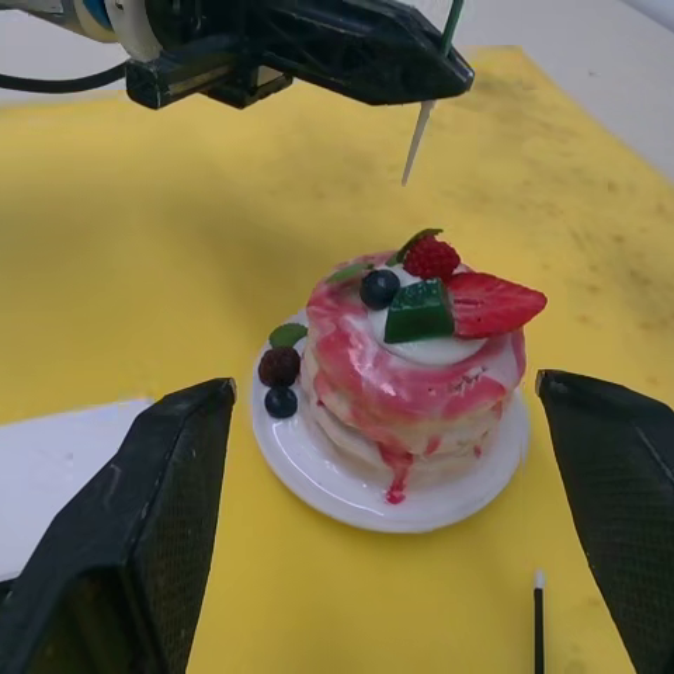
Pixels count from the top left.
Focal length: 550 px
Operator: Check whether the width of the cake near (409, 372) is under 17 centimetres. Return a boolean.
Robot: True
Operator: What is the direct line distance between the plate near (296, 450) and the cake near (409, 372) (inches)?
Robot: 2.7 inches.
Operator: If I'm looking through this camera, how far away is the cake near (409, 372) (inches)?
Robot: 7.3 inches.
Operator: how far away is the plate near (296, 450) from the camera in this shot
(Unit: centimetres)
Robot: 22.6 centimetres.
